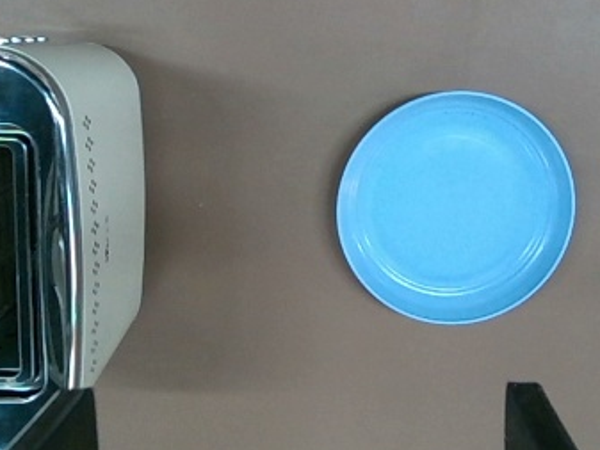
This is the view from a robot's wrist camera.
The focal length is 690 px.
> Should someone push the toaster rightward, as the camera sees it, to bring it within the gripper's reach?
yes
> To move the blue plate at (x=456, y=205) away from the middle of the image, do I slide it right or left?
right
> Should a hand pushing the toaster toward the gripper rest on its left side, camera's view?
yes
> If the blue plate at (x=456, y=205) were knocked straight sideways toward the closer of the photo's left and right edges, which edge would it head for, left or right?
right
